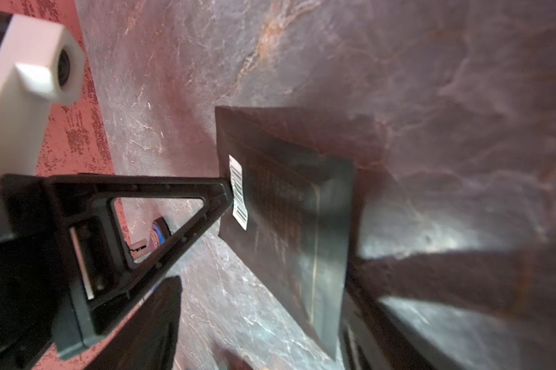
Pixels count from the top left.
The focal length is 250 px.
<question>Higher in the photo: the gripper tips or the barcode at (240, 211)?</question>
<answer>the barcode at (240, 211)</answer>
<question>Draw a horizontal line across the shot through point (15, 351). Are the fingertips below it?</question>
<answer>no</answer>
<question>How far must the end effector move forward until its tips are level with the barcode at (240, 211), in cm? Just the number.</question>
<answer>4.7</answer>
